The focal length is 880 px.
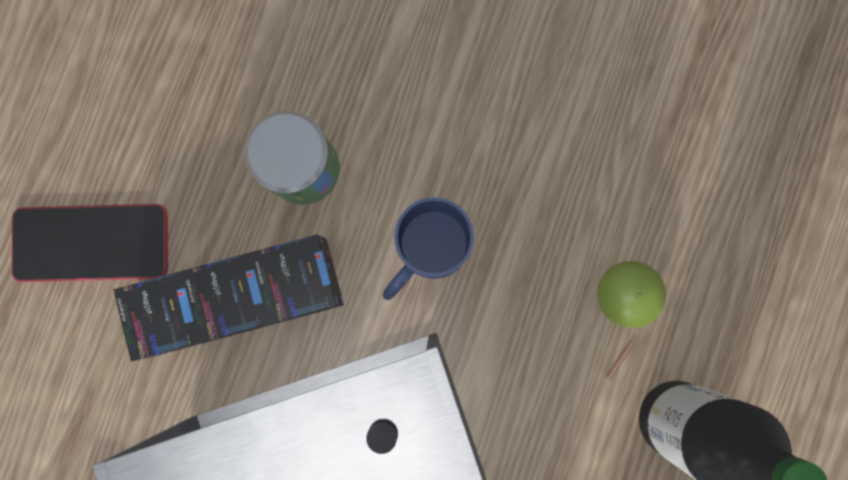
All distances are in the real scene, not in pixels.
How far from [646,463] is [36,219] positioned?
654 millimetres

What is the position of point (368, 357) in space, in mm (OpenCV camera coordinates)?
(-55, 116, 865)

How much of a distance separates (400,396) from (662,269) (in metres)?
0.368

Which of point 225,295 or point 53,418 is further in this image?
point 53,418

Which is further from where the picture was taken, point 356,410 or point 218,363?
point 218,363

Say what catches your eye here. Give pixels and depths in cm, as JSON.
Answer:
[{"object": "cap", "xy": [382, 436], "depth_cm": 59.9}, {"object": "mug", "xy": [430, 241], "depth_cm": 87.6}]

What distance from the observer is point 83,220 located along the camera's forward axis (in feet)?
2.879

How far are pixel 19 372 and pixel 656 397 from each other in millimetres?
628

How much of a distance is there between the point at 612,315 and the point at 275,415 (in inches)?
13.97

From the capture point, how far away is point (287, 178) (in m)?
0.775

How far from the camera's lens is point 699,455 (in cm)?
67.4

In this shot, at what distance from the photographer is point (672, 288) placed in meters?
0.874

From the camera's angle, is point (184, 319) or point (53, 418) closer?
point (184, 319)

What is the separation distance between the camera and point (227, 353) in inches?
34.47

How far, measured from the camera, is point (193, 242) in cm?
88.3

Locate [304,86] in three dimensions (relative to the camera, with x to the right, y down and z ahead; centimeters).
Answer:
(-12.2, -15.6, 89.1)

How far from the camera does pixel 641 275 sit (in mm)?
819

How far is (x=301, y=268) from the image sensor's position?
0.810 meters
